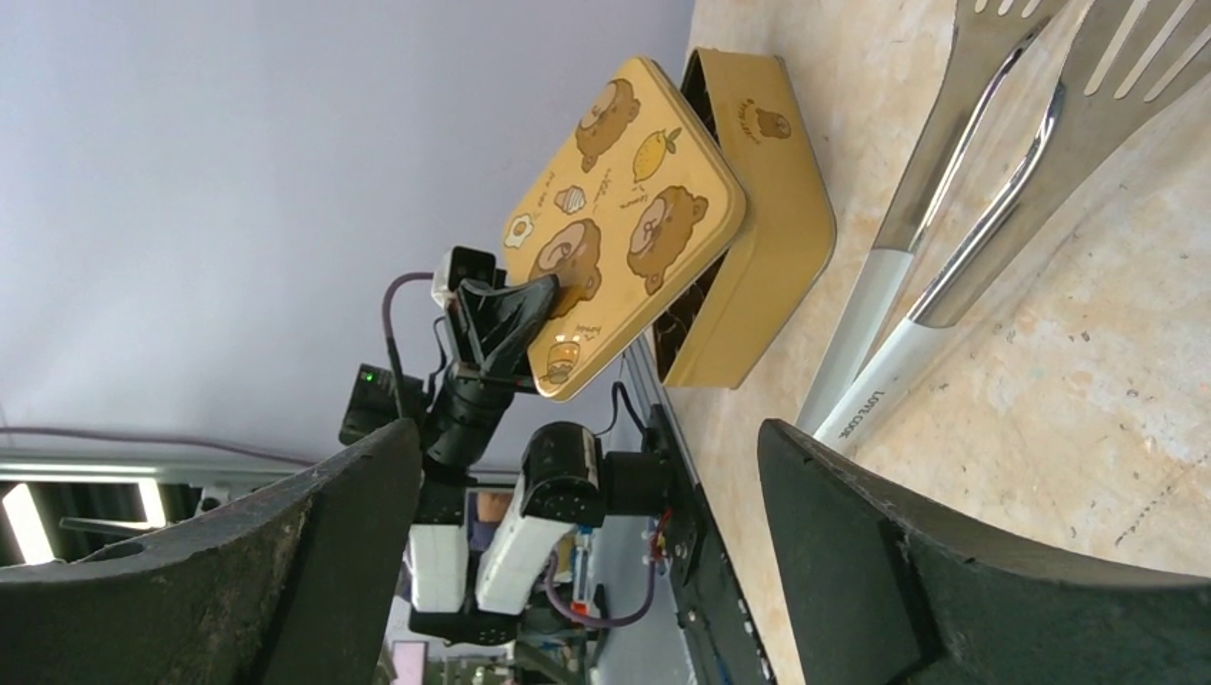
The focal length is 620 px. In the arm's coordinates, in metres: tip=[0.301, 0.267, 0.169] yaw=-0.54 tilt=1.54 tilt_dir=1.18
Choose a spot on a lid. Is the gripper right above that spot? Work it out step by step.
Lid: at (629, 214)
Spot straight below the gripper: (1123, 472)
Offset right in the picture: about -0.140 m
Offset up in the picture: about 0.210 m
Picture right, in the arm's axes = (cos(yaw), sin(yaw)) = (cos(-0.54), sin(-0.54)) = (0.858, -0.514)
Picture up, in the arm's axes = (-sin(yaw), cos(yaw)) = (0.514, 0.858)
Move = offset right * picture right + offset up * picture up = -0.140 * (0.858, -0.514) + 0.210 * (0.514, 0.858) = (-0.012, 0.252) m
Target = tip + move = (0.301, 0.267) + (-0.012, 0.252) = (0.289, 0.519) m
Length of the move = sqrt((-0.012)^2 + 0.252^2) = 0.252 m
Lined up (within 0.02 m)? 0.252 >= 0.02, so no
